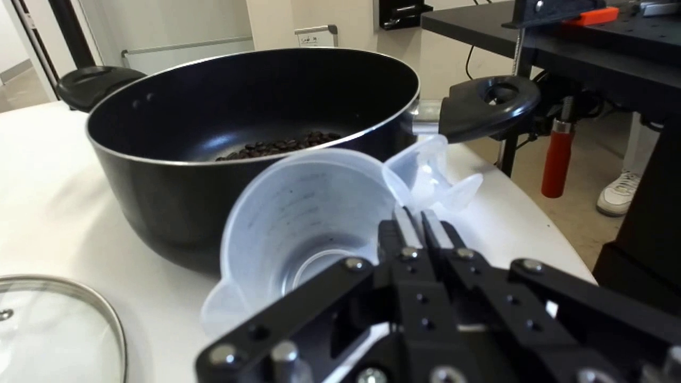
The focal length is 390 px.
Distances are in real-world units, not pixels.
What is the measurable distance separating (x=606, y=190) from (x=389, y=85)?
161.2 cm

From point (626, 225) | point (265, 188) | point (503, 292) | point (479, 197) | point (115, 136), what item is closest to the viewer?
point (503, 292)

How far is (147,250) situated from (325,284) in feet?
0.809

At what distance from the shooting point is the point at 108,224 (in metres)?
0.341

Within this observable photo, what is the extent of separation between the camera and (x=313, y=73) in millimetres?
392

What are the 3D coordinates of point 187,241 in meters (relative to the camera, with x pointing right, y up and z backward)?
(-0.088, -0.028, -0.226)

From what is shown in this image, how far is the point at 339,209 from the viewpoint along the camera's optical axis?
0.663 feet

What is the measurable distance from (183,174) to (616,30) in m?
0.340

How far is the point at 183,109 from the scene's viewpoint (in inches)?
14.51

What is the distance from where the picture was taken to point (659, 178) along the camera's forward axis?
34.5cm

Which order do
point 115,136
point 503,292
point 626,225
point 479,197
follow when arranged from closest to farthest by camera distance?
point 503,292 < point 115,136 < point 479,197 < point 626,225

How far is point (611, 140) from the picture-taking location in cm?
199.1

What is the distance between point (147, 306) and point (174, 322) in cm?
2.8

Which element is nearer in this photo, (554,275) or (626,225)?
(554,275)

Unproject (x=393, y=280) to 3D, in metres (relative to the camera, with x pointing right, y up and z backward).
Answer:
(0.016, -0.026, -0.114)

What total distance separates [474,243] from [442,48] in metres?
1.719

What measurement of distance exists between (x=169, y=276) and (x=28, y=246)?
0.143 meters

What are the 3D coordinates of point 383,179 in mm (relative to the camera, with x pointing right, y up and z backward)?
(20, 6, -176)

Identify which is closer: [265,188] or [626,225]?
[265,188]

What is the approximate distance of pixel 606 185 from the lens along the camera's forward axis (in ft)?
5.539

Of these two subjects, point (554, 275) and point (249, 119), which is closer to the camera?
point (554, 275)

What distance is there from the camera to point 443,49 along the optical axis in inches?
71.37

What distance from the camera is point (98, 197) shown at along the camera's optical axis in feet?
1.246
